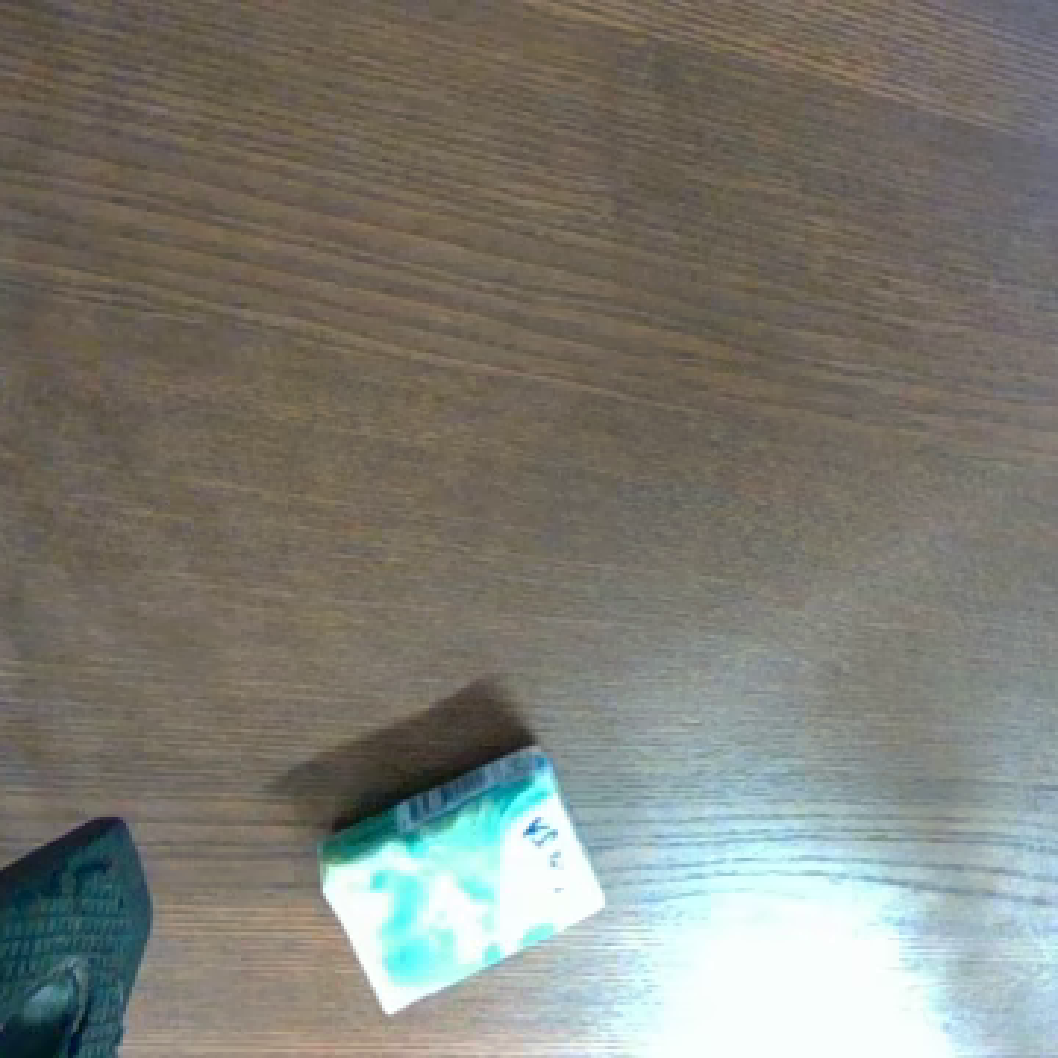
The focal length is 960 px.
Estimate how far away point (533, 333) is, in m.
0.286
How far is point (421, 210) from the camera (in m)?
0.272
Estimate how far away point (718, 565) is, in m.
0.313
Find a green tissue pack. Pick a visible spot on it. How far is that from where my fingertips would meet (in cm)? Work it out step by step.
Where the fingertips would meet: pixel (608, 867), depth ≈ 9.5 cm
Green tissue pack: pixel (456, 871), depth ≈ 28.2 cm
Ahead = object depth − fingertip depth = 28.2 − 9.5 = 18.7 cm
Right of the fingertips ≈ -4.7 cm
Down from the fingertips ≈ 6.7 cm
Total distance = √(ahead² + right² + down²) = √(18.7² + (-4.7)² + 6.7²) = 20.4 cm
